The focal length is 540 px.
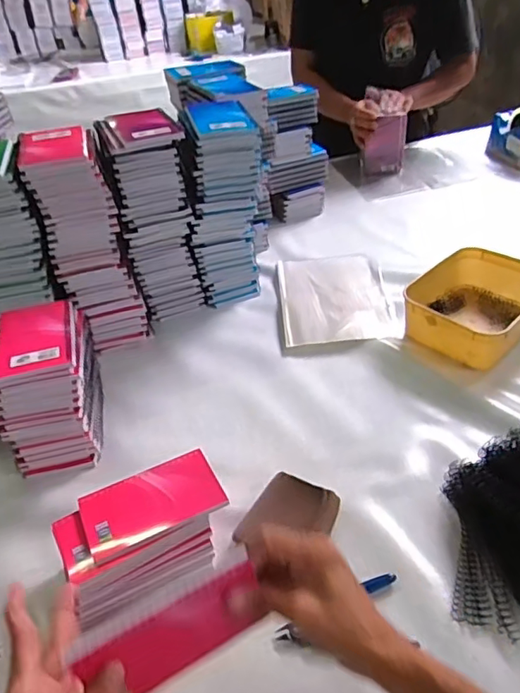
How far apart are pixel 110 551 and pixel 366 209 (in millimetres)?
938

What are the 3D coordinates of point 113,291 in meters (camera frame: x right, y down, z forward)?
(-0.214, -0.079, 0.799)

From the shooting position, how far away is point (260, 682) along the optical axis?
0.435 meters

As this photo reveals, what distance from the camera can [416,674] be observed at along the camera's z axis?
330 mm

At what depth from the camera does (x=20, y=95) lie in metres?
2.503

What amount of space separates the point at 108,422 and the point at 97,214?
27.8 cm

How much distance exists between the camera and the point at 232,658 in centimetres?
45.0

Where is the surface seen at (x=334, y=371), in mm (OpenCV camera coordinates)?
(106, 35, 755)

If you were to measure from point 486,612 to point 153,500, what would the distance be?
0.324 metres

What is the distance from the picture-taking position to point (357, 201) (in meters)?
1.221

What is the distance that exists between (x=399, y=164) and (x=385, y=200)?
0.485ft

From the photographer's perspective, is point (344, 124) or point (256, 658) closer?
point (256, 658)

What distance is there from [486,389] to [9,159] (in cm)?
69.0

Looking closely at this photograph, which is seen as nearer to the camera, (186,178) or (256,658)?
(256,658)

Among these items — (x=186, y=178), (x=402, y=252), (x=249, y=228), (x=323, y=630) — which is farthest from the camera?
(x=402, y=252)

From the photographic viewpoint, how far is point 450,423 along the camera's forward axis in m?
0.642

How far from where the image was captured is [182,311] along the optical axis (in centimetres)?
91.5

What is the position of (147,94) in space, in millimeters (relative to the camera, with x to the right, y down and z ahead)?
(-492, -1109, 2444)

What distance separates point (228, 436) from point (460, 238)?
0.692 m

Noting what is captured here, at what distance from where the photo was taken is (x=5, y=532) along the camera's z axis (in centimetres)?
58.7

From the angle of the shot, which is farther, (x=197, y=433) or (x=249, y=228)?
(x=249, y=228)

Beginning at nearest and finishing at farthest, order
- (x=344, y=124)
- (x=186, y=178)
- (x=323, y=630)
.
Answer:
(x=323, y=630)
(x=186, y=178)
(x=344, y=124)

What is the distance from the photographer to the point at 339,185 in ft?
4.241
